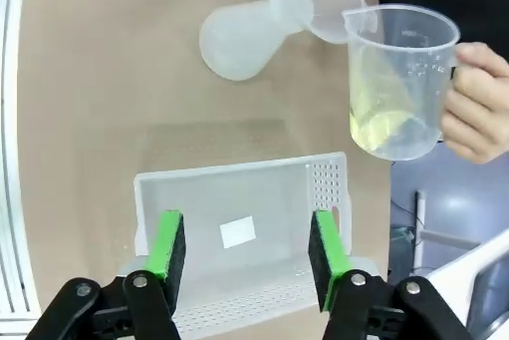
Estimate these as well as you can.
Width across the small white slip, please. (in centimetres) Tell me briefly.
5.0 cm, roughly.
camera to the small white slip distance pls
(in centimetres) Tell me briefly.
The camera is 50.3 cm from the small white slip.
